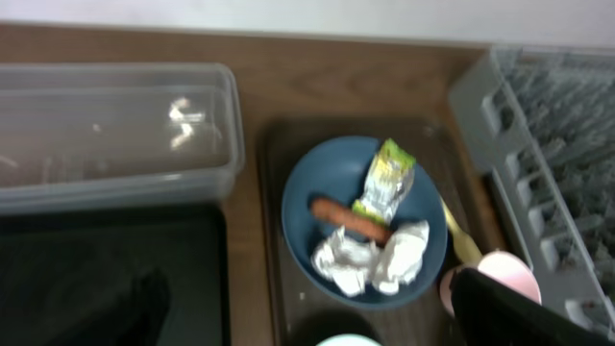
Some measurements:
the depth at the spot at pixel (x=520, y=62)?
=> about 50.4 cm
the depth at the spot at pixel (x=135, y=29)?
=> about 46.1 cm
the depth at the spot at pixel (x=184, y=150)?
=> about 39.7 cm
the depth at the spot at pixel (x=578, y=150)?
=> about 52.0 cm
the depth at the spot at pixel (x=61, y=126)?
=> about 36.8 cm
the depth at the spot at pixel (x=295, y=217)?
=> about 37.7 cm
